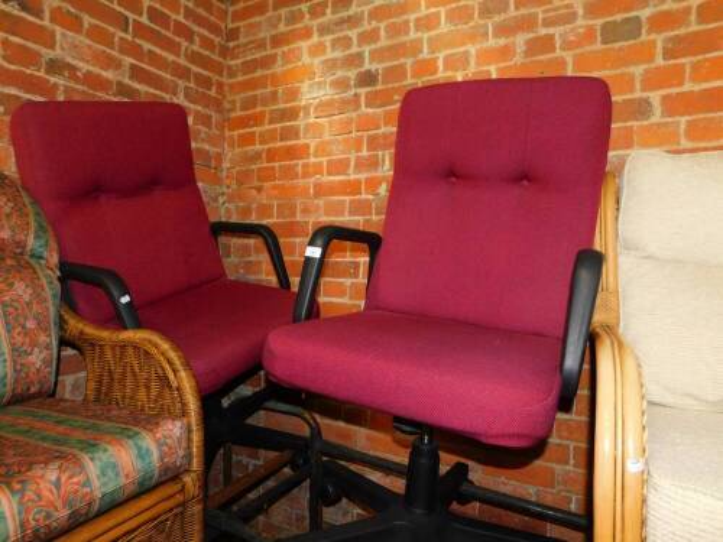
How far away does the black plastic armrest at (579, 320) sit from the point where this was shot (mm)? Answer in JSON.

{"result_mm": 1028}

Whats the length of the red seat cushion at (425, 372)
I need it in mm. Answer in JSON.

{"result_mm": 463}

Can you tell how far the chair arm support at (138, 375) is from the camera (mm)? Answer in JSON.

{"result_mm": 1221}

